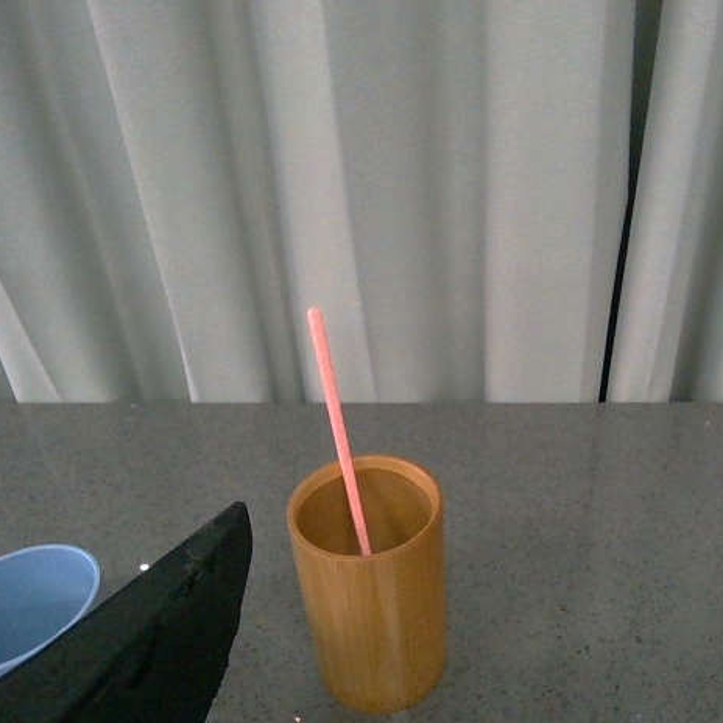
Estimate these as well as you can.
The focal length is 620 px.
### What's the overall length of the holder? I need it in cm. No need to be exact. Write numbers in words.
Fifteen centimetres.

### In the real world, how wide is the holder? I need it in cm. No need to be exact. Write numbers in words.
Seven centimetres.

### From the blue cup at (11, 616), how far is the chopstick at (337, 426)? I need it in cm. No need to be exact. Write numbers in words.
Twenty centimetres.

